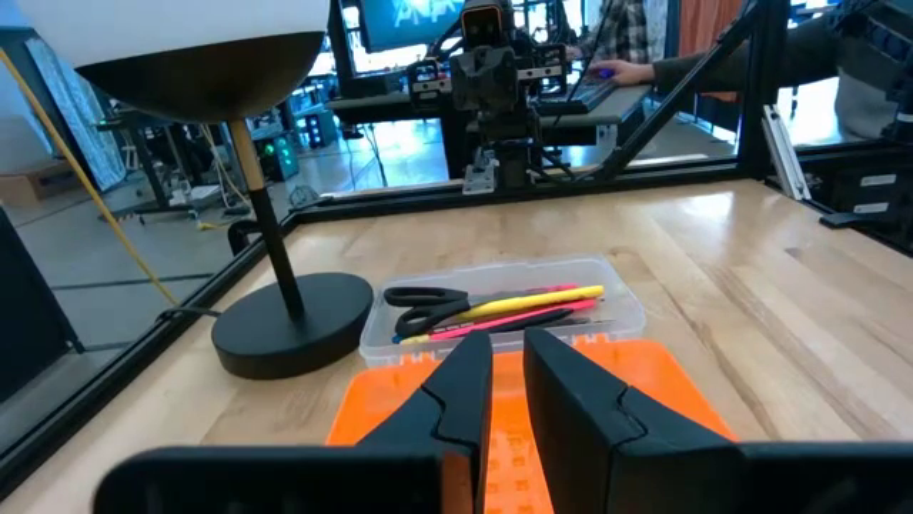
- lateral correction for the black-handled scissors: 33 millimeters left
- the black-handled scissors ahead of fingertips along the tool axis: 285 millimeters
